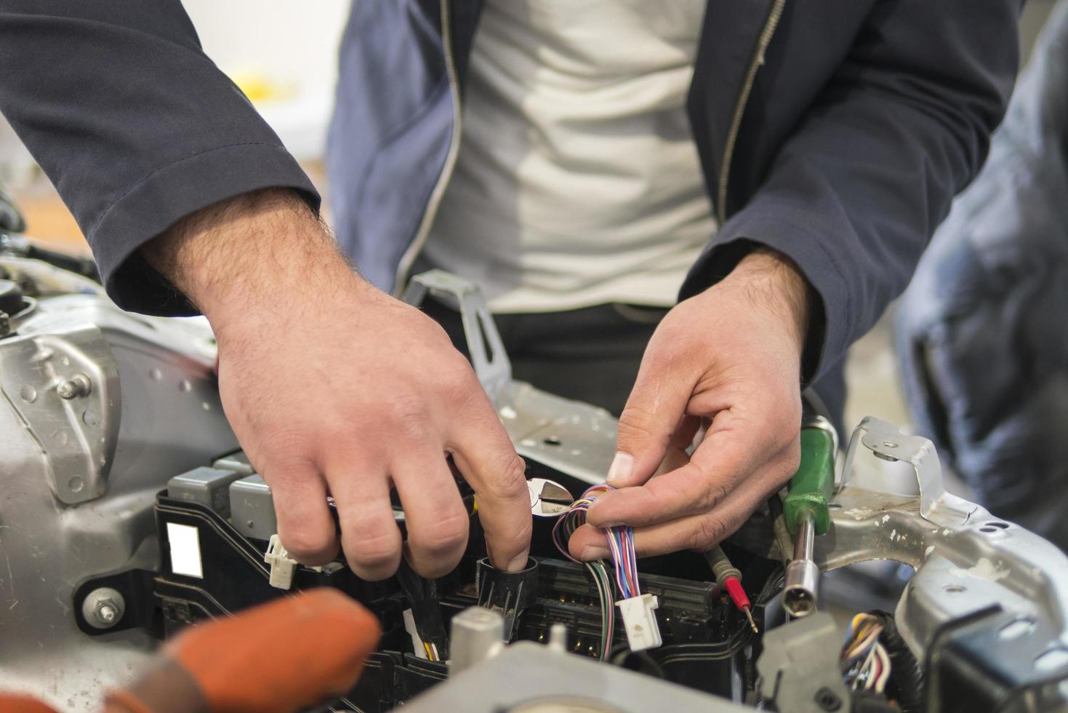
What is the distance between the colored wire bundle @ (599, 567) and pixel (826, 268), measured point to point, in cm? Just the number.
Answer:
20.1
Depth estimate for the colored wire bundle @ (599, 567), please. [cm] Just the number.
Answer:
54.3
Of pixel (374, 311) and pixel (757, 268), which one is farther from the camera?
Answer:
pixel (757, 268)
